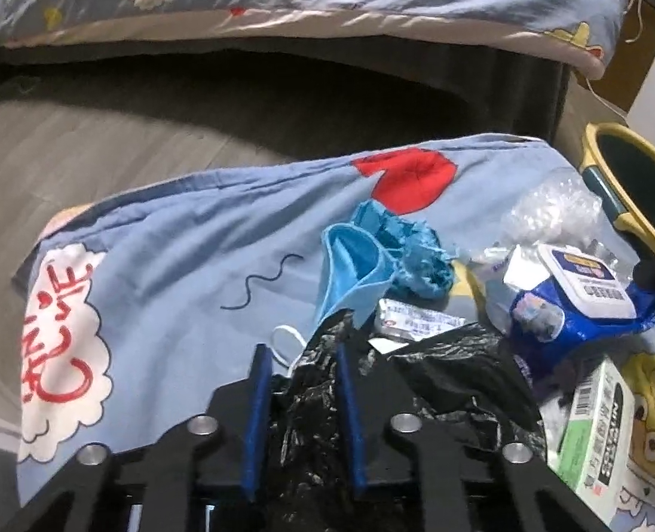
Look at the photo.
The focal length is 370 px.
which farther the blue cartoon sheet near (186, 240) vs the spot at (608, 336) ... the blue cartoon sheet near (186, 240)
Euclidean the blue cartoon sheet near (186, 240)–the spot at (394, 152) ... 6.9 in
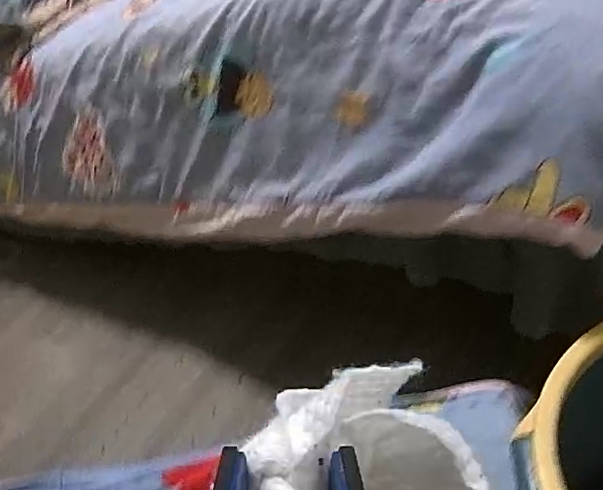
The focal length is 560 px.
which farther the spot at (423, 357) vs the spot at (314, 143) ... the spot at (423, 357)
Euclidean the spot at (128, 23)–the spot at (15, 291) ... 29.8 in
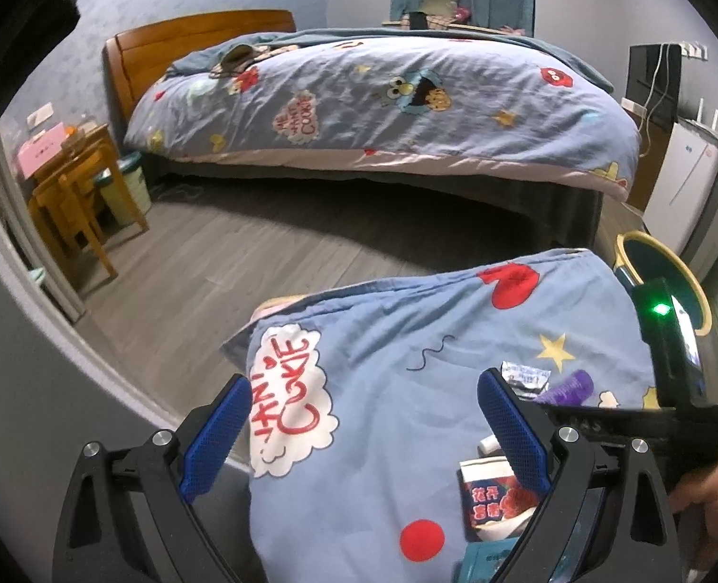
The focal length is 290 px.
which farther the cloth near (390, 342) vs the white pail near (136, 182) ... the white pail
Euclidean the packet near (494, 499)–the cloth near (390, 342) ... 6.9 in
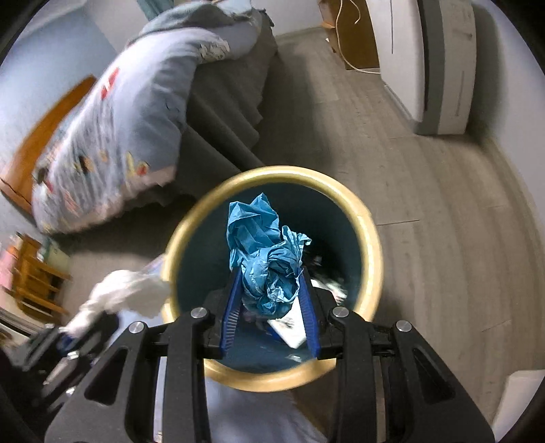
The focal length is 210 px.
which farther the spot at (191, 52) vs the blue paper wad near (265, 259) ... the spot at (191, 52)
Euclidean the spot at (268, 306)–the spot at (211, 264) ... 8.8 in
